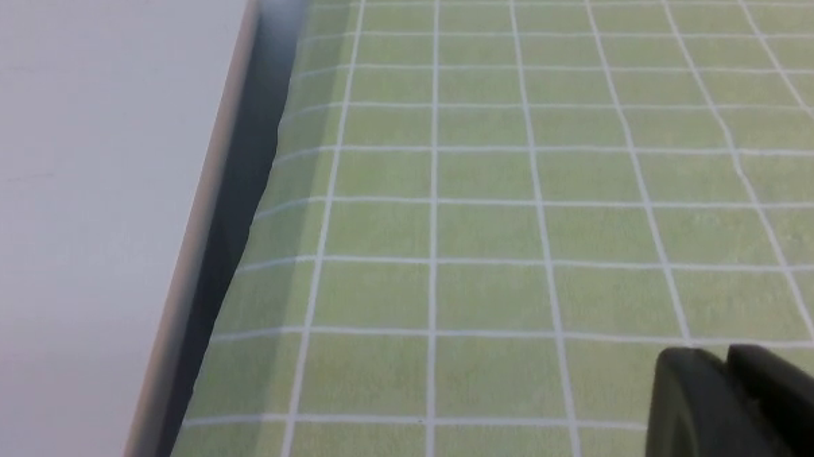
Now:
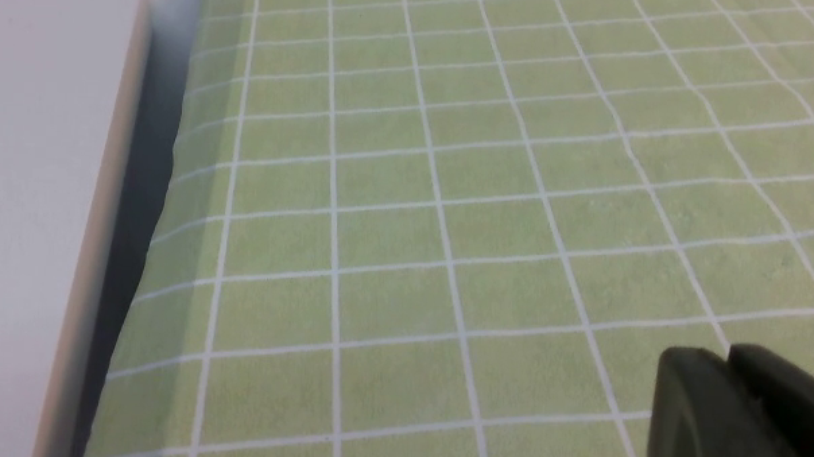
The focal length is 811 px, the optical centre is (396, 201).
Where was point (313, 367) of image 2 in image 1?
[409, 351]
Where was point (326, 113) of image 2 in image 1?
[429, 106]
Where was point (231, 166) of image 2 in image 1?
[334, 150]
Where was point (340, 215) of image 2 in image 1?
[440, 206]
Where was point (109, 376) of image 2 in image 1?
[213, 339]
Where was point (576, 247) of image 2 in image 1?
[679, 259]
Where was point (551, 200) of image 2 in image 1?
[655, 210]
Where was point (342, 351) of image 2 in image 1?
[438, 338]
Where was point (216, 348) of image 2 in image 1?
[315, 323]
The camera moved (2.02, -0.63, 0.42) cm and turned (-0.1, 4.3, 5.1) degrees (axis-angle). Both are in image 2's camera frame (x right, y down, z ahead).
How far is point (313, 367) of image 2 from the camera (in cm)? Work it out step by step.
Same point in image 1: (409, 351)
Lens distortion: small
Without the rotation = (409, 351) rotated by (0.1, -4.3, -5.1) degrees = (361, 351)
Shift in x = 361 - 313 = 48 px
Pixels from centre = 361 - 396 = -35 px
Depth = (focal length * move right - pixels from centre * move ahead) / shift = (811 * 2.02 - (-35) * 0.42) / 48 = (1638.22 - (-14.7)) / 48 = 1652.92 / 48 = 34.4 cm
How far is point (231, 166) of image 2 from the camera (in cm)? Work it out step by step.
Same point in image 1: (334, 150)
Lens distortion: small
Without the rotation = (334, 150) rotated by (0.1, -4.3, -5.1) degrees = (268, 157)
Shift in x = 268 - 231 = 37 px
Pixels from centre = 268 - 396 = -128 px
Depth = (focal length * move right - pixels from centre * move ahead) / shift = (811 * 2.02 - (-128) * 0.42) / 37 = (1638.22 - (-53.76)) / 37 = 1691.98 / 37 = 45.7 cm
